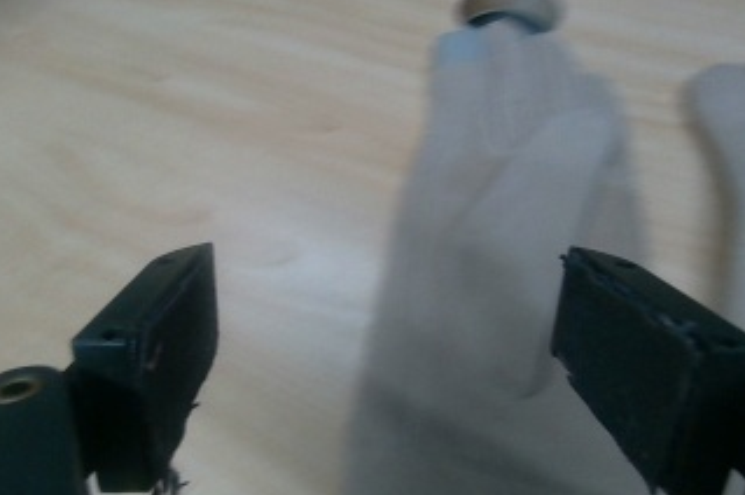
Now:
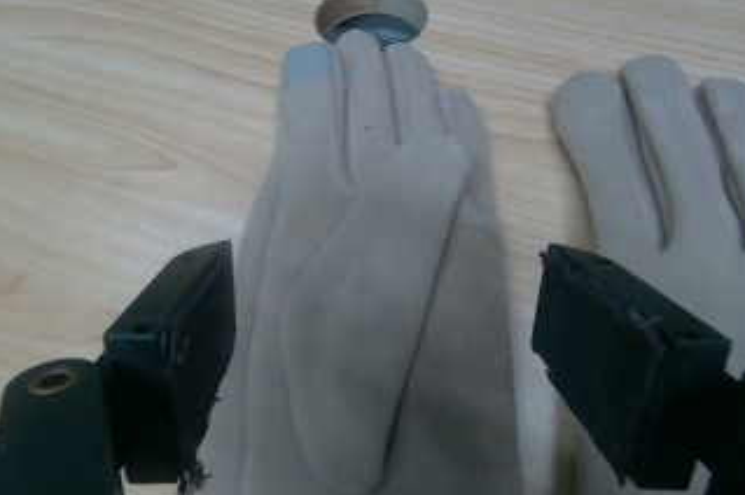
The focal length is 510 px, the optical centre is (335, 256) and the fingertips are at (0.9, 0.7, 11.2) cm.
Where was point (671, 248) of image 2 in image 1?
out of view
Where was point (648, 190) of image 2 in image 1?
out of view
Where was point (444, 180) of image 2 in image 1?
[590, 148]
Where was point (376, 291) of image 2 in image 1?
[531, 236]
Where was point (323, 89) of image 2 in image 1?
[473, 69]
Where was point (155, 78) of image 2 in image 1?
[315, 56]
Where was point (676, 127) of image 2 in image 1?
out of view
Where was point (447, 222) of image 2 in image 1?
[592, 183]
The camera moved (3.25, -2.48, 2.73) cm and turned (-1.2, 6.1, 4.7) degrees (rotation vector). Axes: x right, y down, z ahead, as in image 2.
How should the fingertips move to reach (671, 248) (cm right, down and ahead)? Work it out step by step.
Same point in image 1: out of view, so can't triangulate
Depth by eye ≈ 13.9 cm
Right of the camera = (x - centre x) * depth / focal length = (671 - 335) * 13.9 / 510 = 9.2 cm
Down from the camera = (y - centre y) * depth / focal length = (248 - 256) * 13.9 / 510 = -0.2 cm
From the fingertips = (right, down, depth) - fingertips = (9.2, -0.2, 13.9) - (0.9, 0.7, 11.2) = (8.3, -0.9, 2.7) cm
Between the fingers? no
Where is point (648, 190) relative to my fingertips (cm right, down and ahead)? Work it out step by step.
Same point in image 1: out of view, so can't triangulate
Depth by eye ≈ 15.3 cm
Right of the camera = (x - centre x) * depth / focal length = (648 - 335) * 15.3 / 510 = 9.4 cm
Down from the camera = (y - centre y) * depth / focal length = (190 - 256) * 15.3 / 510 = -2.0 cm
From the fingertips = (right, down, depth) - fingertips = (9.4, -2.0, 15.3) - (0.9, 0.7, 11.2) = (8.5, -2.7, 4.1) cm
Between the fingers? no
